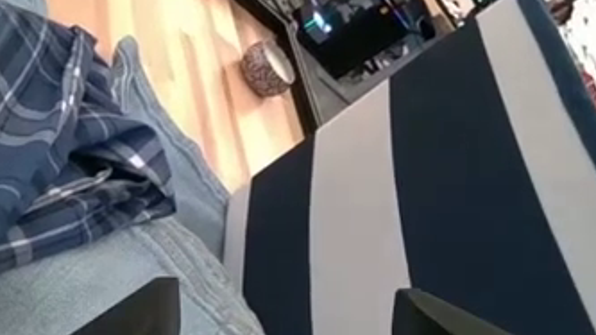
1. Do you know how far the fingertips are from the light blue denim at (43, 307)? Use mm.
The fingertips are 112 millimeters from the light blue denim at (43, 307).
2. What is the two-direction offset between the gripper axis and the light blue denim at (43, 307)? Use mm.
The sideways and vertical offset from the gripper's axis to the light blue denim at (43, 307) is 73 millimeters to the left and 41 millimeters down.
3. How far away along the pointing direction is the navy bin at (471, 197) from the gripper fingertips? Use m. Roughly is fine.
I'd say 0.16 meters.
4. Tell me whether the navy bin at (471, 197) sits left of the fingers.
No
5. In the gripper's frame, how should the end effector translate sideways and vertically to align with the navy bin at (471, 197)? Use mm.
Aligning the claw with the navy bin at (471, 197) in the gripper frame takes 98 millimeters to the right and 30 millimeters down.
